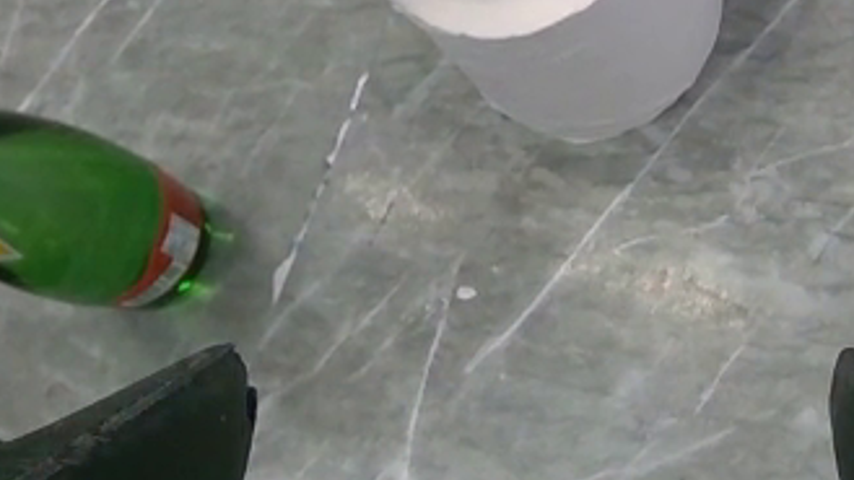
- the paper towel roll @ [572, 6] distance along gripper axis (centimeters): 18.2
